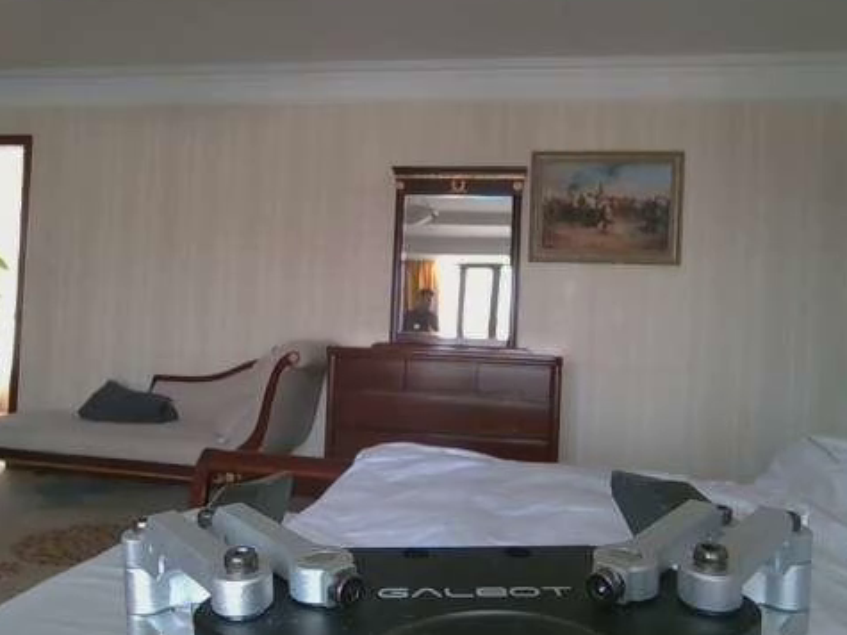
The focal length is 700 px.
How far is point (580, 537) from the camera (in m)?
1.150
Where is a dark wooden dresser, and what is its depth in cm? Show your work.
Pixel: (489, 400)
Edge pixels: (329, 400), (559, 403)
Apparent span = sqrt((559 - 329)^2 + (403 - 400)^2) = 230 px
Real span ≈ 108.4 cm
Depth = focal length * real span / apparent span = 700 * 108.4 / 230 = 329.9 cm
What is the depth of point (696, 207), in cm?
354.4
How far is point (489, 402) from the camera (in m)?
3.263
